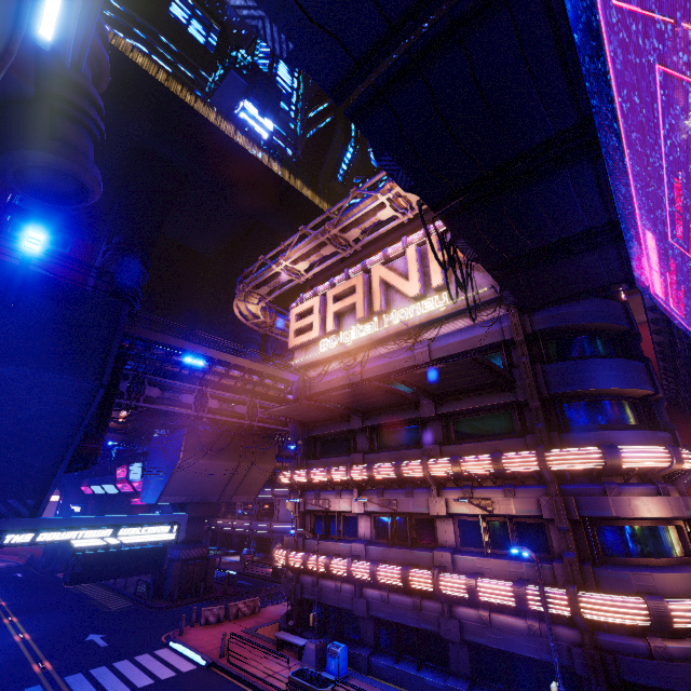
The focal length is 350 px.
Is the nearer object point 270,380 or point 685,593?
point 685,593

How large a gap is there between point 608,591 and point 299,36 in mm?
18131

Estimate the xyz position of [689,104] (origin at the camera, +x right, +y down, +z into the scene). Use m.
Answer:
(4.60, -3.23, 4.62)

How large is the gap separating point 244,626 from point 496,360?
76.9 ft

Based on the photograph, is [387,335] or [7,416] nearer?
[7,416]

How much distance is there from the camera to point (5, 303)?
28.2ft

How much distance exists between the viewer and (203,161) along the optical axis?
2714 inches

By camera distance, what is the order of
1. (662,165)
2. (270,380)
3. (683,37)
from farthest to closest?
(270,380) → (662,165) → (683,37)

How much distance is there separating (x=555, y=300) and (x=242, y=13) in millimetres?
14924

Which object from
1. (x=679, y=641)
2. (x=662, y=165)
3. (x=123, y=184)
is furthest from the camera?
(x=123, y=184)

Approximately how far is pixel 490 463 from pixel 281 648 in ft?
52.7

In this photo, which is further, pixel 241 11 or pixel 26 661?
pixel 26 661

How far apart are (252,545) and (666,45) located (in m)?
60.3

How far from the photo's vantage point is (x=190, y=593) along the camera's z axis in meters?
29.9

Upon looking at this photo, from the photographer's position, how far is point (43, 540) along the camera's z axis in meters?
9.15

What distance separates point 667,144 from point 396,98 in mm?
5018

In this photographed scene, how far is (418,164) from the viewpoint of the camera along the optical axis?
29.6 ft

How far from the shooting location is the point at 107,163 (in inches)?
2660

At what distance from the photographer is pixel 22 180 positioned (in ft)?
36.3

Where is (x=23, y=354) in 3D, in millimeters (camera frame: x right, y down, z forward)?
(-8126, 231, 8711)

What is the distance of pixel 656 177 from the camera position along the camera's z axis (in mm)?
6547

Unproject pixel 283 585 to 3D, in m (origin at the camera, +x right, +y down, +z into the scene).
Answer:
(-3.94, 15.23, 21.91)

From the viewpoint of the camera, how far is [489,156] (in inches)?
348
